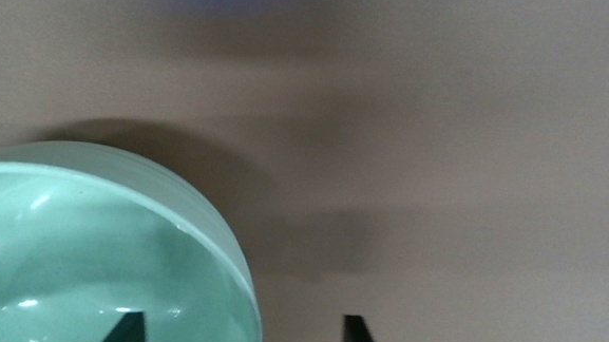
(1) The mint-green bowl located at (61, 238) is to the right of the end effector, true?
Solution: no
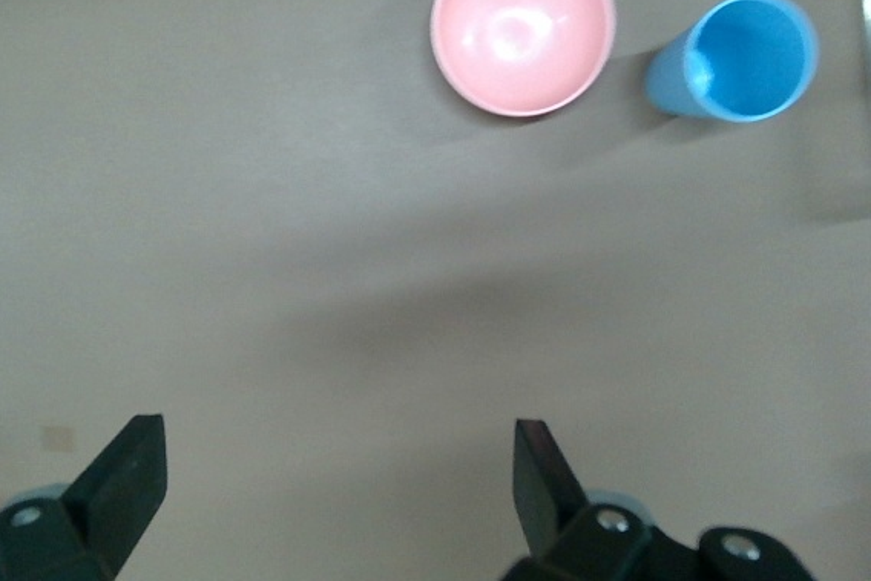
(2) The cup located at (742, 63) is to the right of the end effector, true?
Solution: yes
